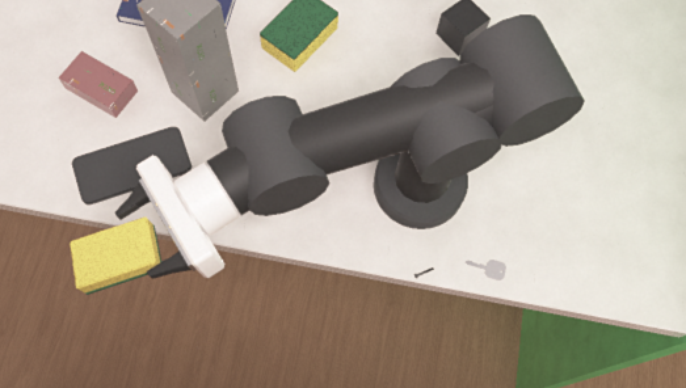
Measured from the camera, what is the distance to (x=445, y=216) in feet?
2.97

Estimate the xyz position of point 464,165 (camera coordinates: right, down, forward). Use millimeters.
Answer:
(138, -32, 772)

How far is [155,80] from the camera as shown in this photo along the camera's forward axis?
3.287 feet

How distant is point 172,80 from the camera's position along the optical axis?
940mm

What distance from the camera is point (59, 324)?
1.69 meters

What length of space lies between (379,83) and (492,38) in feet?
1.01

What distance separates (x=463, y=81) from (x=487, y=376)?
3.738 ft

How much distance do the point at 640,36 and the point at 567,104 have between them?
0.44m

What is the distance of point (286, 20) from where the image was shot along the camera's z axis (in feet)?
3.28

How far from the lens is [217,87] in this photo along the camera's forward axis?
3.082 feet

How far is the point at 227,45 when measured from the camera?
34.91 inches

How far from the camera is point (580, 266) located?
3.016 feet

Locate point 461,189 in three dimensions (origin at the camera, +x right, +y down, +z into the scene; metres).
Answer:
(0.159, -0.006, 0.917)

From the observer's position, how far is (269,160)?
0.74 metres

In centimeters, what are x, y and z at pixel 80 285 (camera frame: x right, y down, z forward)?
(-28.7, 10.0, 74.0)
